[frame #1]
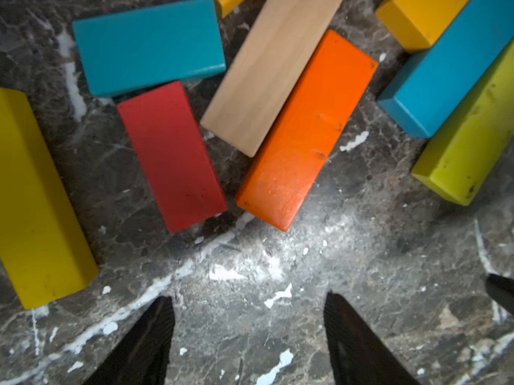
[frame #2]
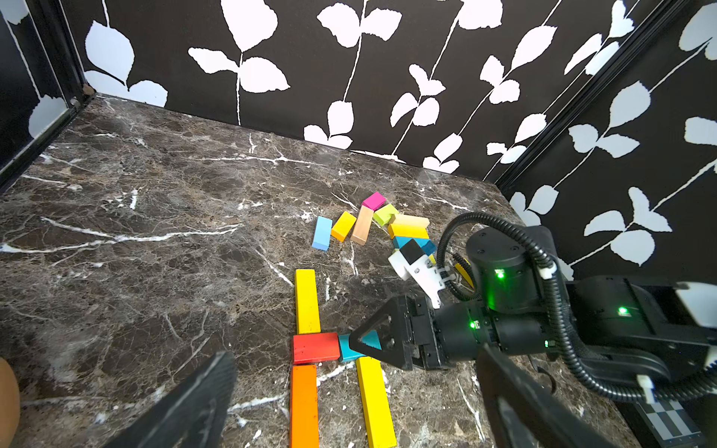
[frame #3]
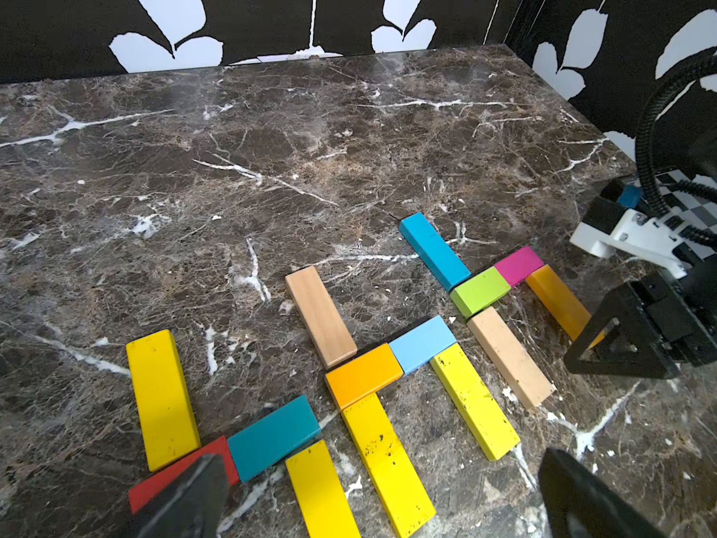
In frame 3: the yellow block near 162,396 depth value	0.234 m.
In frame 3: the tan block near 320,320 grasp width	0.030 m.
